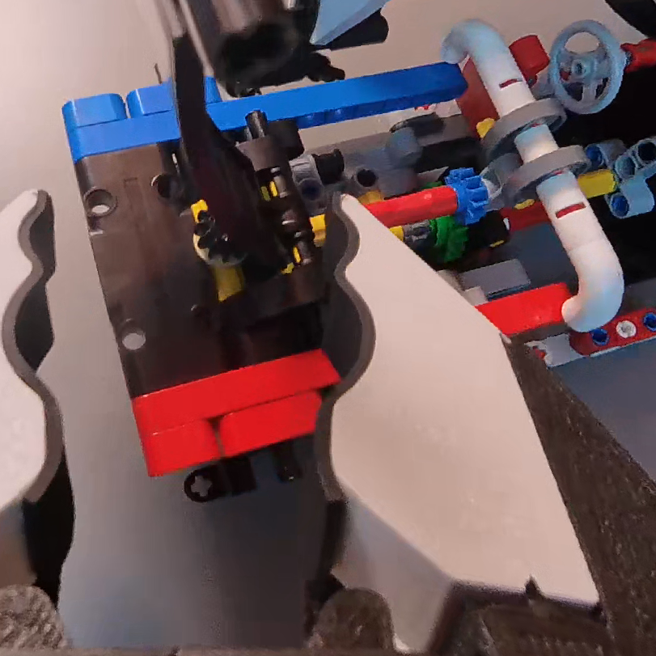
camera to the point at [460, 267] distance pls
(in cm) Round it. Approx. 18 centimeters.
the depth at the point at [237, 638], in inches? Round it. Approx. 7 inches.
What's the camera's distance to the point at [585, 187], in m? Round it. Approx. 0.20 meters.
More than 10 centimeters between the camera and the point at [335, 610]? No.
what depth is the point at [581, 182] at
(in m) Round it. Approx. 0.20 meters.
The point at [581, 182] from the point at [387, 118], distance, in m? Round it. Approx. 0.06 meters.
